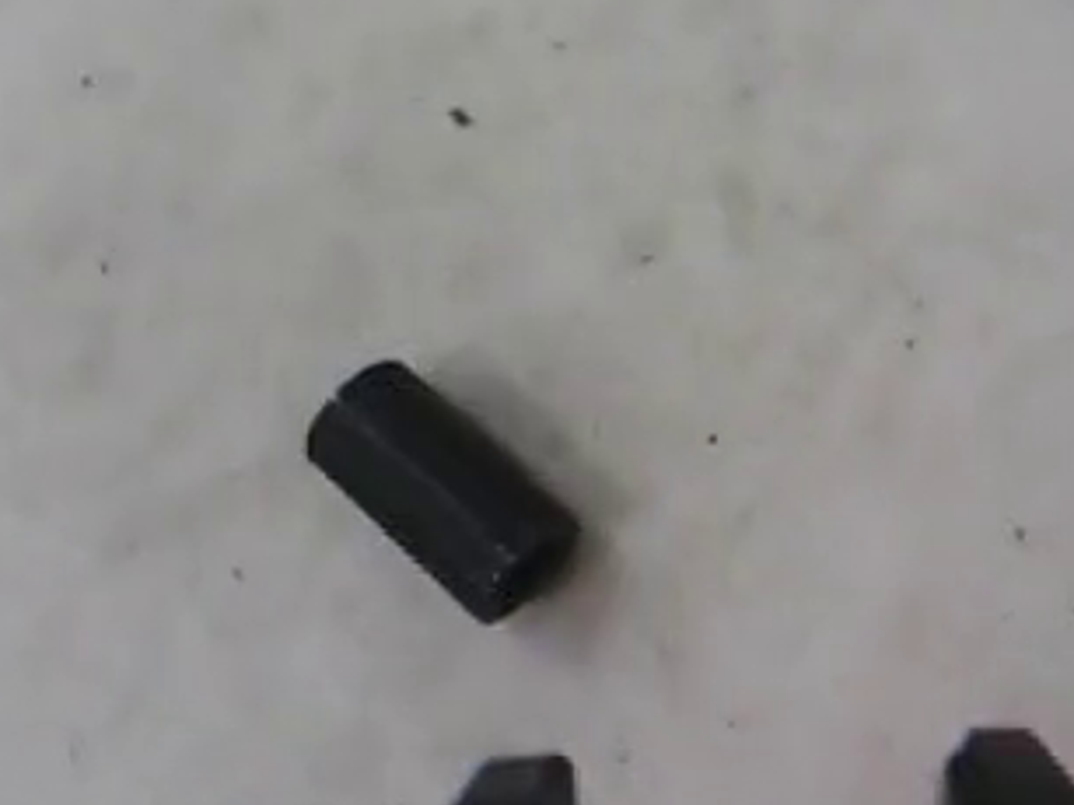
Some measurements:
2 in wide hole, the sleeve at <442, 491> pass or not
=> Yep.
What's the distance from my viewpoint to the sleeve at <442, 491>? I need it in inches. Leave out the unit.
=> 8.9
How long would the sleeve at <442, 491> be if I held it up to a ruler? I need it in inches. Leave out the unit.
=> 1.5
